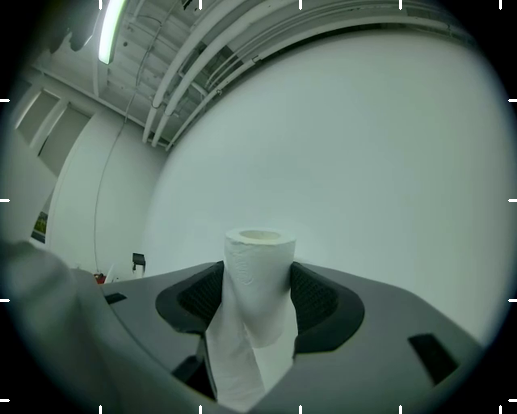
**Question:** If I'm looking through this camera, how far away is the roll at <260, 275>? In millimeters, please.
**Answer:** About 85 millimeters

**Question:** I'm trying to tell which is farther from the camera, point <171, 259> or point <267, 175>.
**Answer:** Point <171, 259>

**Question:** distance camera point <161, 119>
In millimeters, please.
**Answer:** About 1008 millimeters

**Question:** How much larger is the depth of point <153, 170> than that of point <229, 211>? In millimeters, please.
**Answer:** About 1283 millimeters

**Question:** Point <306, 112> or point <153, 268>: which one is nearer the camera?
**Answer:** Point <306, 112>

